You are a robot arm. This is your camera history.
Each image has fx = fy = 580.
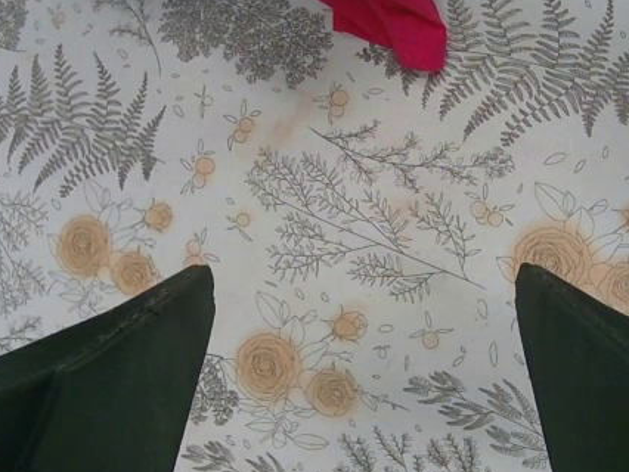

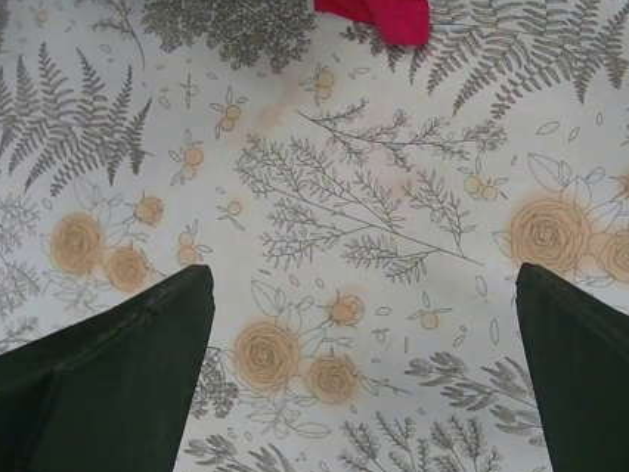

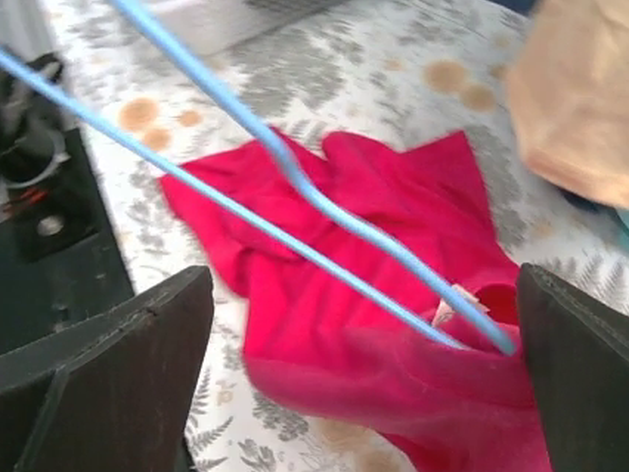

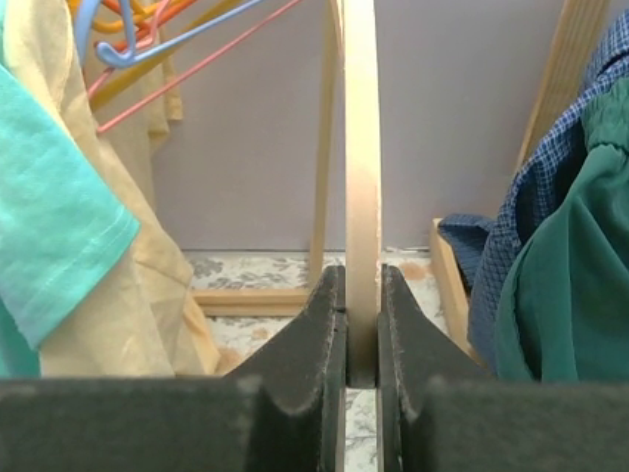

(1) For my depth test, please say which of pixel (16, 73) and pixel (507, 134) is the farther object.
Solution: Pixel (507, 134).
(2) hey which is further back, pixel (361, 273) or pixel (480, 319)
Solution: Pixel (480, 319).
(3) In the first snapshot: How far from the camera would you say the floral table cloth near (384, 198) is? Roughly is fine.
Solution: Roughly 13 inches.
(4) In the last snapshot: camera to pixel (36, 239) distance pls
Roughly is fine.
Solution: Roughly 12 inches.
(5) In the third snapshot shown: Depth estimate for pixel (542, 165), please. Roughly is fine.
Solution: Roughly 12 inches.
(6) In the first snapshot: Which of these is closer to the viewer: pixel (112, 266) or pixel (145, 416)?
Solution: Pixel (145, 416).
